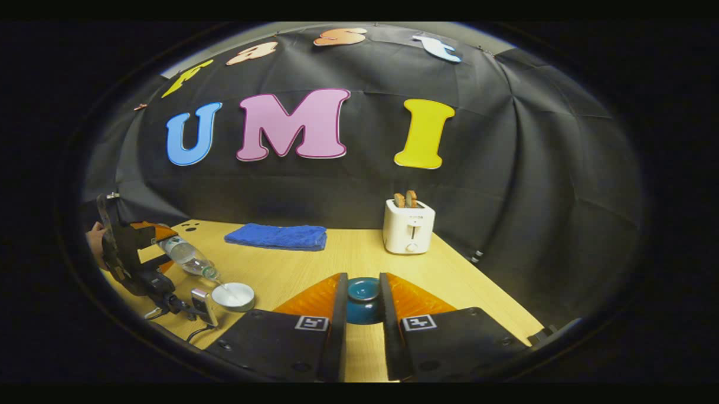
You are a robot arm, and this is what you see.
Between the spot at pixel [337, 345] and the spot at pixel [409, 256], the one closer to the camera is the spot at pixel [337, 345].
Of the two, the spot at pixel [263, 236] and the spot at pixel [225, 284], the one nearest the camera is the spot at pixel [225, 284].
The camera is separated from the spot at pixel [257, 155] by 0.502 m.
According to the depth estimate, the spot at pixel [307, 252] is 0.463 m from the camera.
